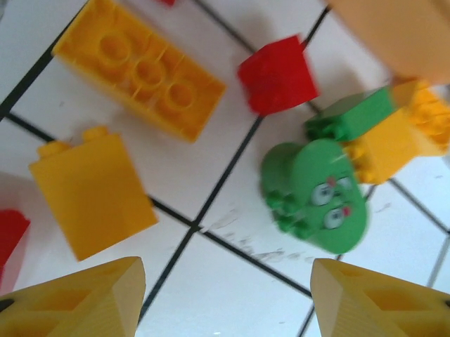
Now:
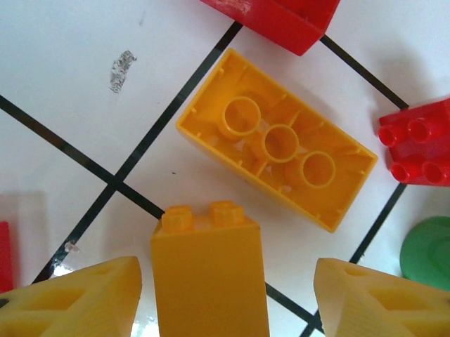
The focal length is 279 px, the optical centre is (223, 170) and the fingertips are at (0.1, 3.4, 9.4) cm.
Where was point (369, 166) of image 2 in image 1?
[222, 92]
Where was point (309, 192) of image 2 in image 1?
[174, 112]
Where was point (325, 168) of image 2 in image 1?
[186, 94]
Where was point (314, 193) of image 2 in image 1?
[178, 113]
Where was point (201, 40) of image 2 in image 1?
out of view
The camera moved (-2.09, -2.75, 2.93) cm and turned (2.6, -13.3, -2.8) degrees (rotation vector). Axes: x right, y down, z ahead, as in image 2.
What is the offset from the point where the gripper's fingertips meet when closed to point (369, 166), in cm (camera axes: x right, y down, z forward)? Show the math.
In image 1: (222, 92)
Lens distortion: small
Without the rotation = (222, 92) rotated by (-2.6, 13.3, 2.8) degrees = (291, 105)
Parallax in x = 291 − 369 = -78 px
Pixels from centre = 291 − 223 = 68 px
Depth = (focal length × move right − pixels from centre × move ahead) ÷ parallax = (279 × (-2.09) − 68 × 2.93) ÷ (-78) = (-583.11 − 199.24) ÷ (-78) = -782.35 ÷ (-78) = 10.0 cm
Right of the camera = (x − centre x) × depth ÷ focal length = (369 − 223) × 10.0 ÷ 279 = 5.2 cm
Down from the camera = (y − centre y) × depth ÷ focal length = (166 − 170) × 10.0 ÷ 279 = -0.1 cm
From the fingertips = (right, down, depth) − fingertips = (5.2, -0.1, 10.0) − (0.1, 3.4, 9.4) = (5.1, -3.5, 0.6) cm
Between the fingers? no
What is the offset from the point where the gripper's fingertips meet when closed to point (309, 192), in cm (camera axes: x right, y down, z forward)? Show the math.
In image 1: (174, 112)
Lens distortion: small
Without the rotation = (174, 112) rotated by (-2.6, 13.3, 2.8) degrees = (242, 125)
Parallax in x = 242 − 309 = -67 px
Pixels from centre = 242 − 223 = 19 px
Depth = (focal length × move right − pixels from centre × move ahead) ÷ parallax = (279 × (-2.09) − 19 × 2.93) ÷ (-67) = (-583.11 − 55.67) ÷ (-67) = -638.78 ÷ (-67) = 9.5 cm
Right of the camera = (x − centre x) × depth ÷ focal length = (309 − 223) × 9.5 ÷ 279 = 2.9 cm
Down from the camera = (y − centre y) × depth ÷ focal length = (192 − 170) × 9.5 ÷ 279 = 0.7 cm
From the fingertips = (right, down, depth) − fingertips = (2.9, 0.7, 9.5) − (0.1, 3.4, 9.4) = (2.8, -2.7, 0.1) cm
Between the fingers? no
